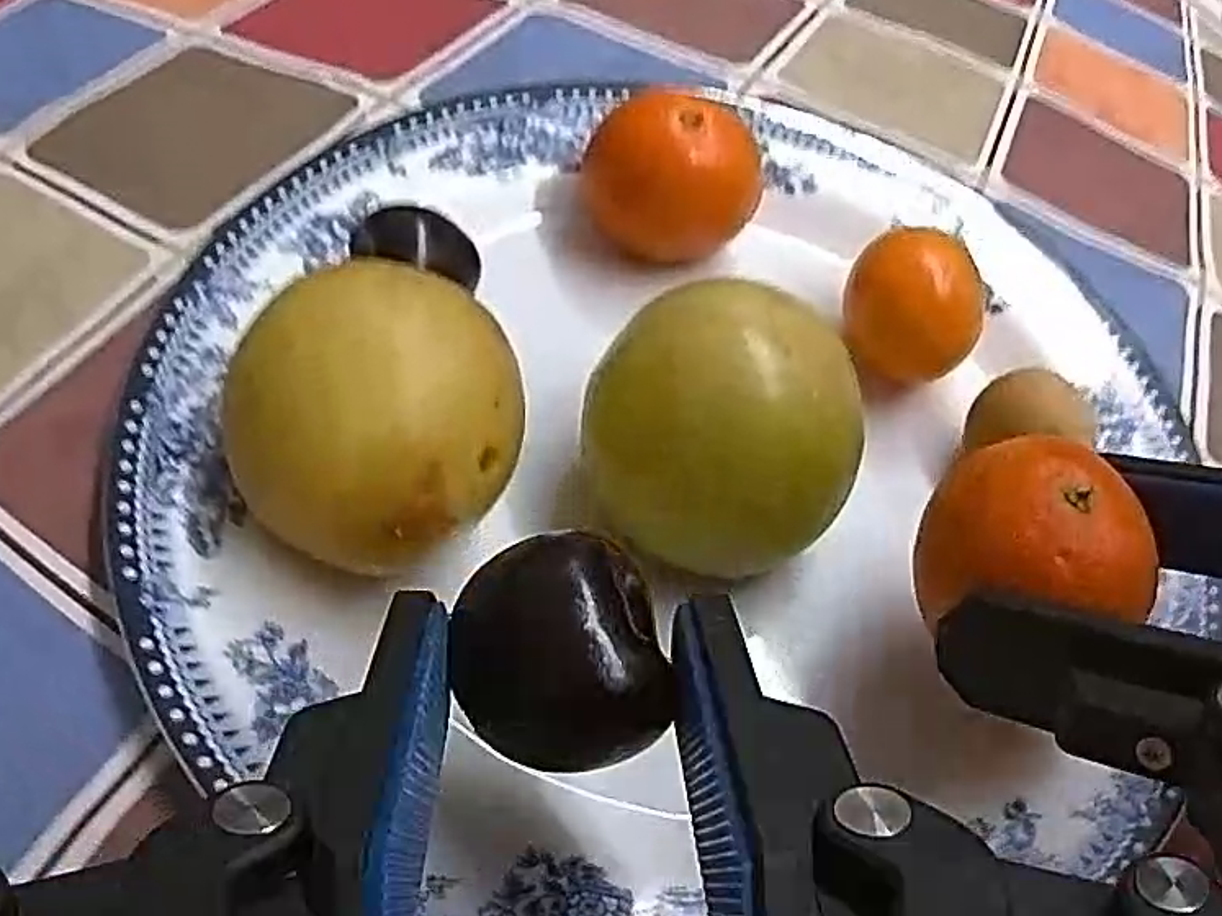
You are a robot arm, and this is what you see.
**Question:** Suppose the orange near [674, 161] gets towed away from the yellow-green fruit near [375, 390]. Which side of the orange near [674, 161] is at the front, left or right?
**Answer:** right

**Question:** If you cropped rows off the top of the photo one at a time, which of the yellow-green fruit near [375, 390] or the orange near [674, 161] would disappear first?
**Answer:** the orange

**Question:** If something struck the yellow-green fruit near [375, 390] on its right as seen in the photo, would the yellow-green fruit near [375, 390] move toward the middle or the edge of the frame?
**Answer:** the edge

